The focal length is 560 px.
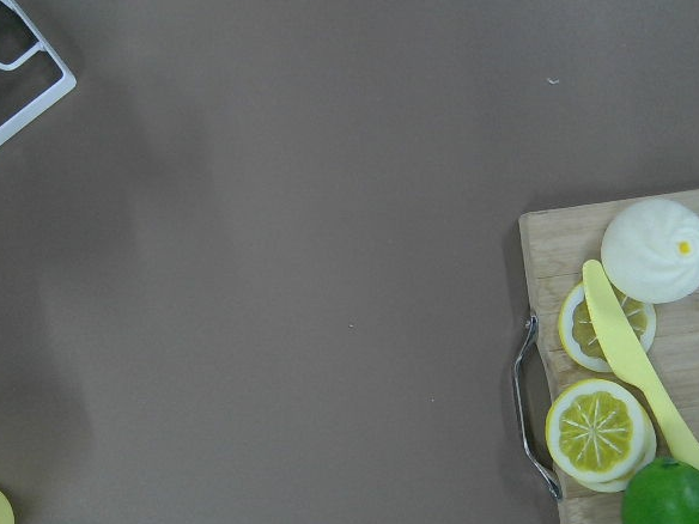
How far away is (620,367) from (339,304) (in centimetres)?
17.1

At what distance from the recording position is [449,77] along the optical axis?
0.355 metres

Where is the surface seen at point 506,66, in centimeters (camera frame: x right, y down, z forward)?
(10.0, -12.4, 35.6)

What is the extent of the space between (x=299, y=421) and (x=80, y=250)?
17.4 cm

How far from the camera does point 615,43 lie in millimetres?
357

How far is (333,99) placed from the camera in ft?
1.160

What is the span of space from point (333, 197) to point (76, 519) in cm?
25.6

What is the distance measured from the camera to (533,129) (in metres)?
0.355

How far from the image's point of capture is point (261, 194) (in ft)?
1.150

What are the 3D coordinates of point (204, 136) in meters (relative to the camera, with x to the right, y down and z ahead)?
(-0.091, -0.079, 0.352)

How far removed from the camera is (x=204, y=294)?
0.348m

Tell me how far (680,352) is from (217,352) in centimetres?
28.4

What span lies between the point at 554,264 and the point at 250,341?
0.630 feet

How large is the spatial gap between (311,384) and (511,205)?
169 mm

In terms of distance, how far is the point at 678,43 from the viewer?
0.358 m

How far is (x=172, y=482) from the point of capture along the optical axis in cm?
34.2

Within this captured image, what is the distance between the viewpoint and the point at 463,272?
350 millimetres

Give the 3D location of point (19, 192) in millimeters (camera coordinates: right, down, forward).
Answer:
(-207, -44, 349)
